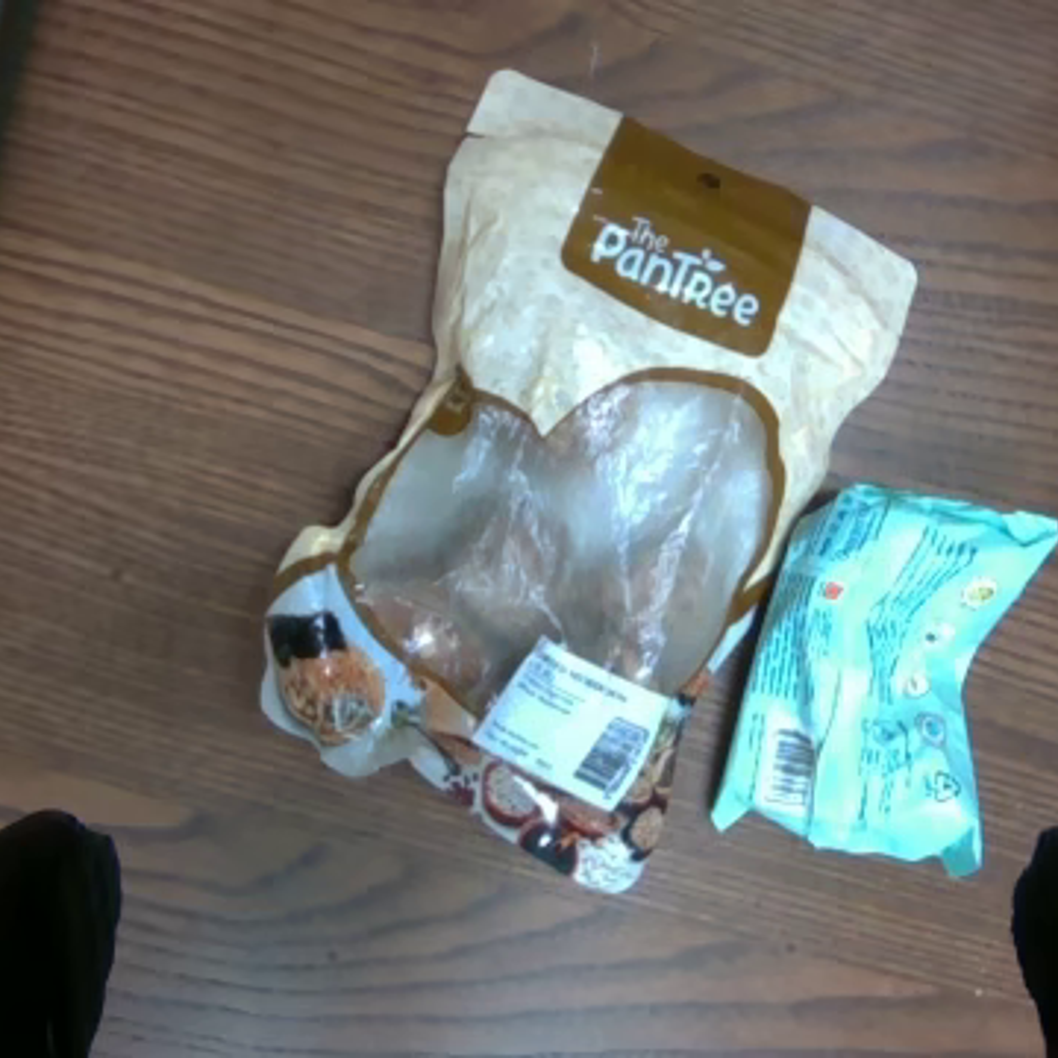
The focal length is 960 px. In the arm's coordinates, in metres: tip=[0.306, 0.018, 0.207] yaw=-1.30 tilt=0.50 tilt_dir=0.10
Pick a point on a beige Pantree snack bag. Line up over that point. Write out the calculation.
Beige Pantree snack bag: pixel (506, 618)
Going straight down, the gripper lands at: (494, 671)
Error right in the image ≈ 0.003 m
Error up in the image ≈ 0.016 m
Image right, in the arm's axes = (cos(yaw), sin(yaw)) = (cos(-1.30), sin(-1.30)) = (0.267, -0.964)
Image up, in the arm's axes = (-sin(yaw), cos(yaw)) = (0.964, 0.267)
Move = error right * image right + error up * image up = 0.003 * (0.267, -0.964) + 0.016 * (0.964, 0.267) = (0.016, 0.001) m
Target = tip + move = (0.306, 0.018) + (0.016, 0.001) = (0.322, 0.019) m
Length of the move = sqrt(0.016^2 + 0.001^2) = 0.016 m
Lined up already (within 0.02 m)? 0.016 < 0.02, so yes
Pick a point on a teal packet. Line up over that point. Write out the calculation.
Teal packet: pixel (912, 568)
Going straight down, the gripper lands at: (494, 671)
Error right in the image ≈ 0.124 m
Error up in the image ≈ 0.032 m
Image right, in the arm's axes = (cos(yaw), sin(yaw)) = (cos(-1.30), sin(-1.30)) = (0.267, -0.964)
Image up, in the arm's axes = (-sin(yaw), cos(yaw)) = (0.964, 0.267)
Move = error right * image right + error up * image up = 0.124 * (0.267, -0.964) + 0.032 * (0.964, 0.267) = (0.064, -0.111) m
Target = tip + move = (0.306, 0.018) + (0.064, -0.111) = (0.370, -0.093) m
Length of the move = sqrt(0.064^2 + (-0.111)^2) = 0.128 m
Lined up already (within 0.02 m)? 0.128 >= 0.02, so no
